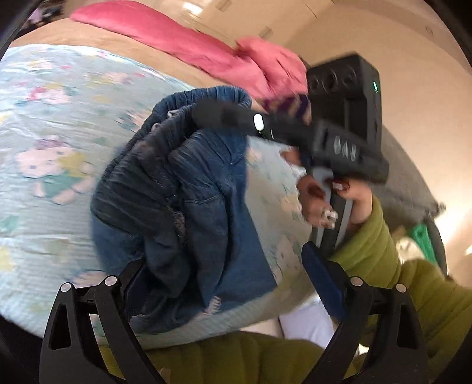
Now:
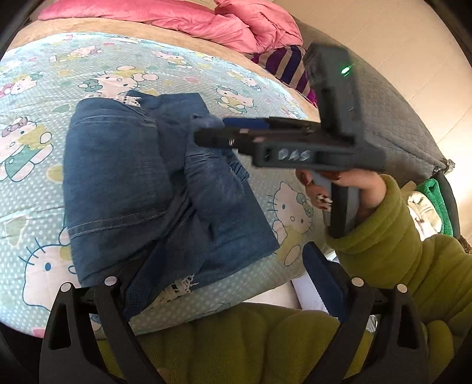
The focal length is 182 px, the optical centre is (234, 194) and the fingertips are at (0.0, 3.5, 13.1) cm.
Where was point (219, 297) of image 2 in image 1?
[230, 321]
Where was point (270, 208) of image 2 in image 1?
[271, 255]
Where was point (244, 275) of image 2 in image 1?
[249, 306]
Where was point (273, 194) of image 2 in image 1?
[275, 245]
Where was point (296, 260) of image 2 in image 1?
[287, 298]
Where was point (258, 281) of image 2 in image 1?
[258, 312]
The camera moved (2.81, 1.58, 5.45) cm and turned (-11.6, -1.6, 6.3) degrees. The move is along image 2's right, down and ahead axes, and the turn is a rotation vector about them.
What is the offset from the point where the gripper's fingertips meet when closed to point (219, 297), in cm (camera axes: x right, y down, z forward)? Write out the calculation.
In image 1: (230, 321)
Lens distortion: too large to triangulate
Depth ≈ 14.8 cm
Right of the camera ≈ -1.4 cm
Down from the camera ≈ 9.4 cm
Offset = (right, down, depth) - fingertips = (-1.4, 9.4, 14.8) - (0.0, 3.5, 13.1) = (-1.4, 5.9, 1.7) cm
Between the fingers? no
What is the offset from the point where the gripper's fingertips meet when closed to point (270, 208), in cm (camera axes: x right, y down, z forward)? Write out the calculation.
In image 1: (271, 255)
Lens distortion: too large to triangulate
Depth ≈ 22.1 cm
Right of the camera = (x - centre x) * depth / focal length = (270 - 234) * 22.1 / 182 = 4.4 cm
Down from the camera = (y - centre y) * depth / focal length = (208 - 194) * 22.1 / 182 = 1.7 cm
Offset = (right, down, depth) - fingertips = (4.4, 1.7, 22.1) - (0.0, 3.5, 13.1) = (4.4, -1.8, 9.0) cm
Between the fingers? no
